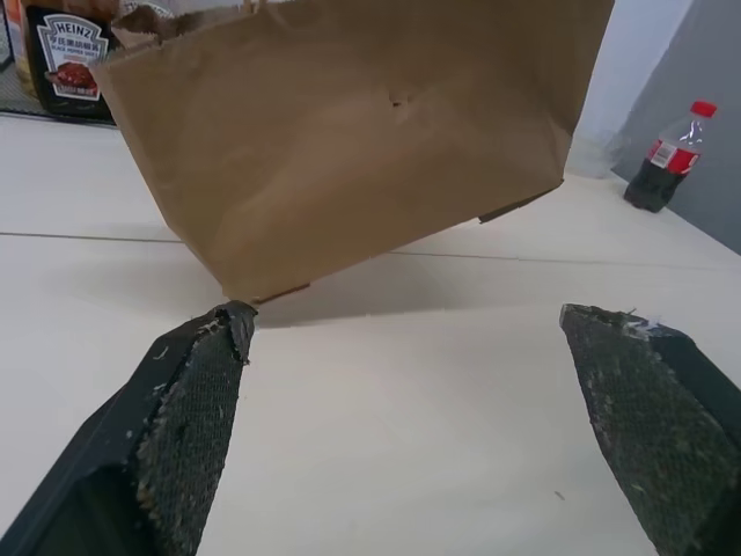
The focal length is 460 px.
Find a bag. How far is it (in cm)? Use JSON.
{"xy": [307, 136], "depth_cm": 22.2}
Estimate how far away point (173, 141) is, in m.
0.21
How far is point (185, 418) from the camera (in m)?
0.07
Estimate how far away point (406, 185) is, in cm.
24.5
